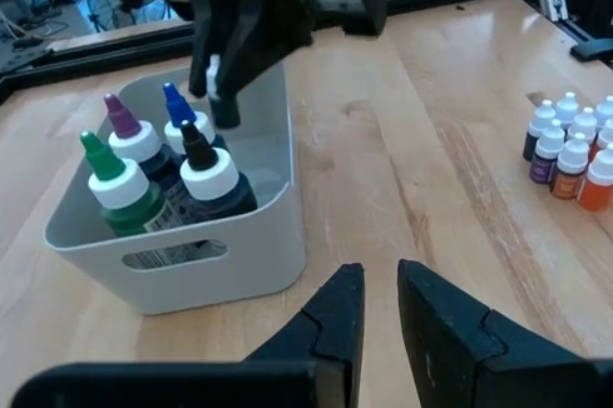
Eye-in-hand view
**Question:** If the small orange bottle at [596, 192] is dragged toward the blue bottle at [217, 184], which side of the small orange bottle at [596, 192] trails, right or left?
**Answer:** Right.

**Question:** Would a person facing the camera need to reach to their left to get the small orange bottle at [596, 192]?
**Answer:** Yes.

